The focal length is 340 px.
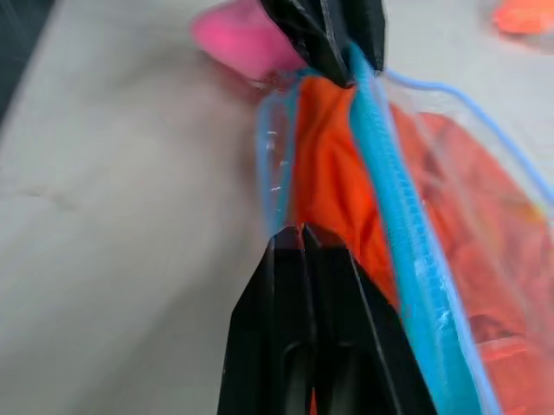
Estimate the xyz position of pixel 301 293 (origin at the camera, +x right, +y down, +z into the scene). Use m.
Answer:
(0.006, 0.017, 0.065)

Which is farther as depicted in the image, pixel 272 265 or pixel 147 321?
pixel 147 321

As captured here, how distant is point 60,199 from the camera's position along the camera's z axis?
16.3cm

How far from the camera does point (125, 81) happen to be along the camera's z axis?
216mm

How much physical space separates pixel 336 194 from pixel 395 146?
0.046m

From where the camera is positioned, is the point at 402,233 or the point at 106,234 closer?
the point at 402,233

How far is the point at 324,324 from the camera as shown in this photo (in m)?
0.061

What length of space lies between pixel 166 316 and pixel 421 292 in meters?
0.104

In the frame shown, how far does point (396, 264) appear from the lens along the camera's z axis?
0.086 m

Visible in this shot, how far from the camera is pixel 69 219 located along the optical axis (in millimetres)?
159

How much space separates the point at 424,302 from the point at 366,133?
0.048m

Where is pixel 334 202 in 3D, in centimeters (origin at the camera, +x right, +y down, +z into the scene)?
(2.5, -0.1, 13.8)

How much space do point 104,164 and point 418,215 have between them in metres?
0.158

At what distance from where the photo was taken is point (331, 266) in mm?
71

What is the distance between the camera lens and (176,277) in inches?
6.04

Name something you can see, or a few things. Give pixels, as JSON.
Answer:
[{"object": "pink toy", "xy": [247, 39]}]

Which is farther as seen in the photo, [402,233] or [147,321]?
[147,321]

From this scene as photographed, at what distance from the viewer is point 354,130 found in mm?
102
